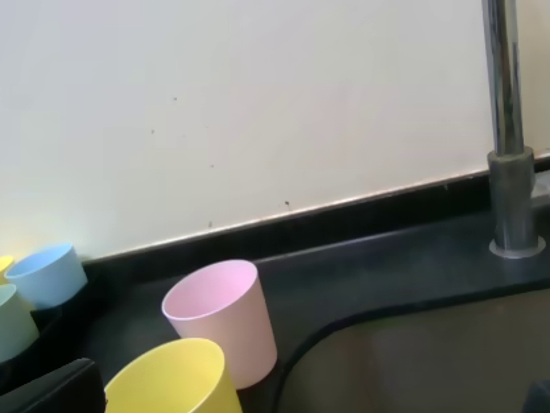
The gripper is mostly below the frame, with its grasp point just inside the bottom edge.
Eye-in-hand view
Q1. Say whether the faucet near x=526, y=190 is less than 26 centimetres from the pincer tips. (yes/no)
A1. No

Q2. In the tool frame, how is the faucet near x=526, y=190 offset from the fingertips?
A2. 18.3 centimetres to the right; 6.4 centimetres down; 28.9 centimetres forward

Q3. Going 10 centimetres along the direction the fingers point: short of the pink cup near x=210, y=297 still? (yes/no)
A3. Yes

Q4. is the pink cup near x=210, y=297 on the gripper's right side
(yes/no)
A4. No

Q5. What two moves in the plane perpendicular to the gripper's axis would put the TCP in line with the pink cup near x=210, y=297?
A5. 8.9 centimetres to the left; 13.5 centimetres down

